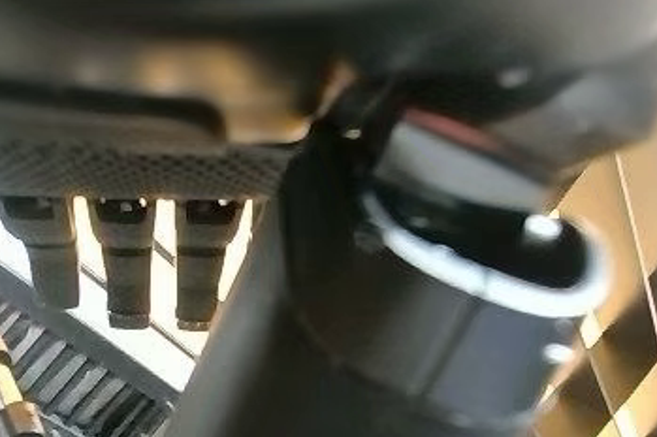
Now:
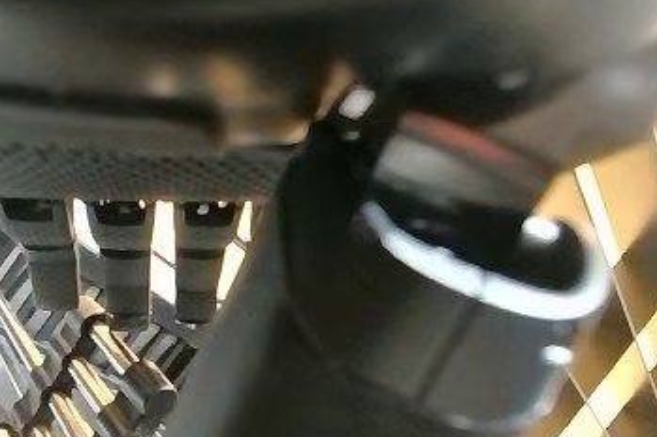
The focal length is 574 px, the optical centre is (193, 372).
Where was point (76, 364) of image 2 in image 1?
out of view
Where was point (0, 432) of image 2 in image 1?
out of view
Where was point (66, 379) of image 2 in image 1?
out of view
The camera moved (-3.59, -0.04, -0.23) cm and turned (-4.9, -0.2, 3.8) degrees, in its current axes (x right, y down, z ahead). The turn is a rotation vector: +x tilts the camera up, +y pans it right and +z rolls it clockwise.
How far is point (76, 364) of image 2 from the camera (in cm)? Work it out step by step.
Match in image 1: out of view, so can't triangulate
Depth by eye ≈ 20.3 cm
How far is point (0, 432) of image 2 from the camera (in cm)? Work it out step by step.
Match in image 1: out of view, so can't triangulate
Depth by eye ≈ 22.0 cm
